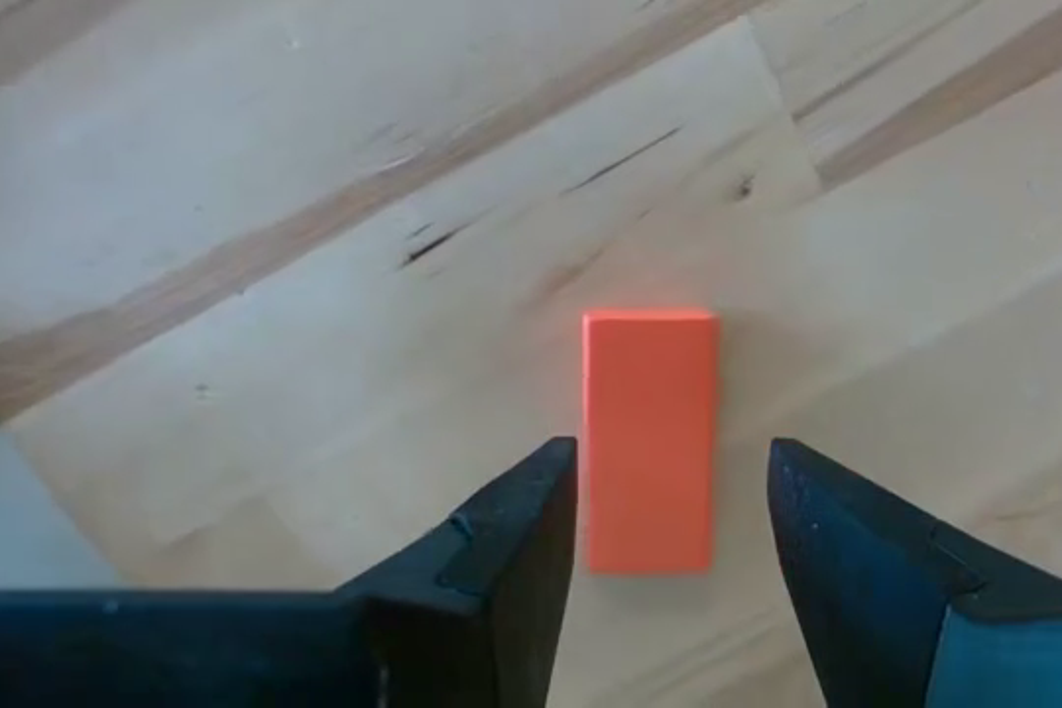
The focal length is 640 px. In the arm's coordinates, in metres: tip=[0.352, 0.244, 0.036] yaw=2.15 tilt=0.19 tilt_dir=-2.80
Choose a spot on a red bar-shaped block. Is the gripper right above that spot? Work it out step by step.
Red bar-shaped block: pixel (649, 347)
Where the gripper would land: (665, 422)
Offset right in the picture ≈ -0.003 m
Offset up in the picture ≈ 0.017 m
Picture right, in the arm's axes = (cos(yaw), sin(yaw)) = (cos(2.15), sin(2.15)) = (-0.547, 0.837)
Picture up, in the arm's axes = (-sin(yaw), cos(yaw)) = (-0.837, -0.547)
Move = offset right × picture right + offset up × picture up = -0.003 × (-0.547, 0.837) + 0.017 × (-0.837, -0.547) = (-0.013, -0.012) m
Goal = tip + move = (0.352, 0.244) + (-0.013, -0.012) = (0.339, 0.232) m
Length of the move = √((-0.013)² + (-0.012)²) = 0.018 m
Lined up (within 0.02 m)? 0.018 < 0.02, so yes
